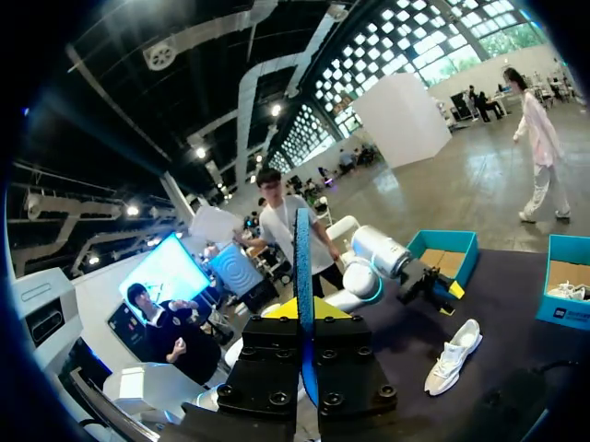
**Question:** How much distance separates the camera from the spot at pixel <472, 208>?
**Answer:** 2003 mm.

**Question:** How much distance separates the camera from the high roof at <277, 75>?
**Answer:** 4889 mm.

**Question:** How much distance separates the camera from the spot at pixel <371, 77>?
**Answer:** 5052 mm.

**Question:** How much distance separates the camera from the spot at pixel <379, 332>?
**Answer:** 757 mm.

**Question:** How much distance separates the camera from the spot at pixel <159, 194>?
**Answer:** 5533 mm.

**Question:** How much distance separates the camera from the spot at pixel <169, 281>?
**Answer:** 1583 mm.

